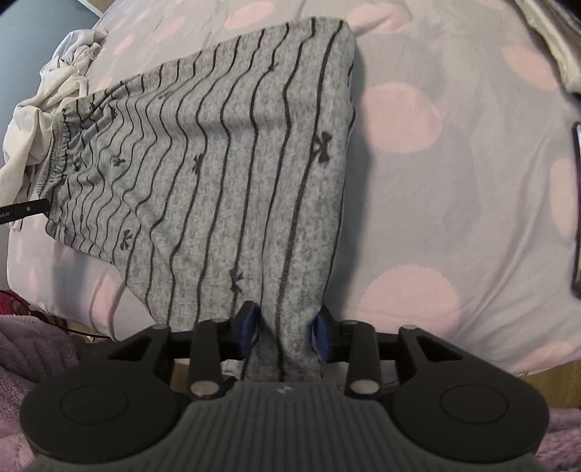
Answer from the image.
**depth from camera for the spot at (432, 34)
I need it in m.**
In this image, the depth of the spot at (432, 34) is roughly 0.171 m.

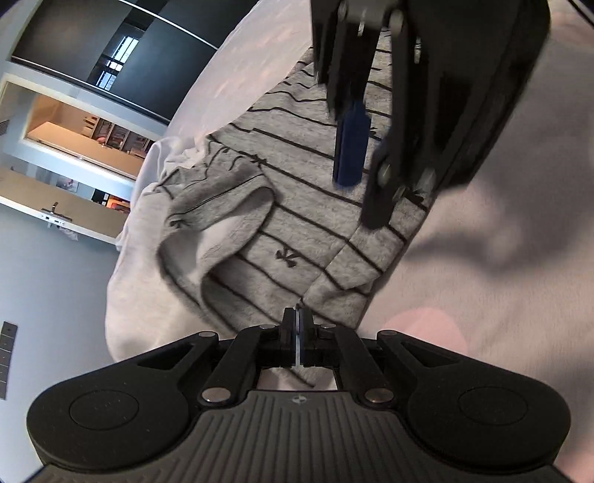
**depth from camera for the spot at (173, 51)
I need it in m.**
In this image, the depth of the spot at (173, 51) is roughly 1.653 m.

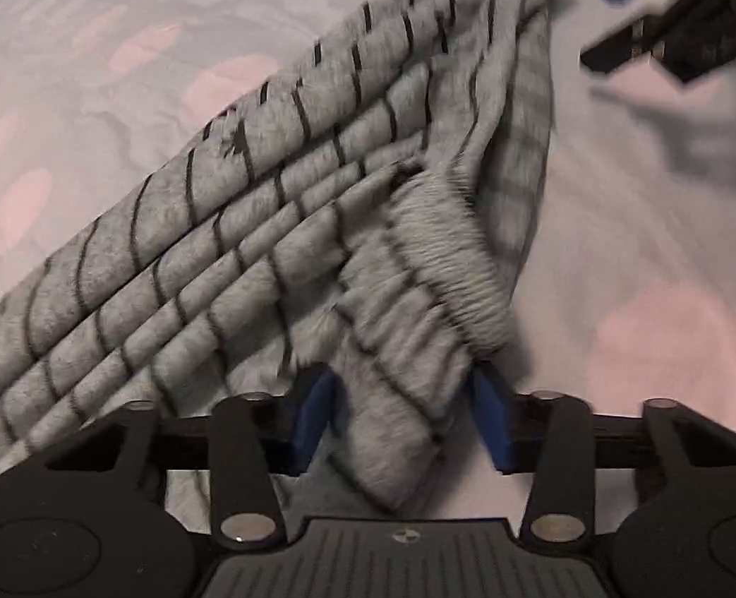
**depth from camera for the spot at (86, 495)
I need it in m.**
In this image, the depth of the spot at (86, 495) is roughly 0.065 m.

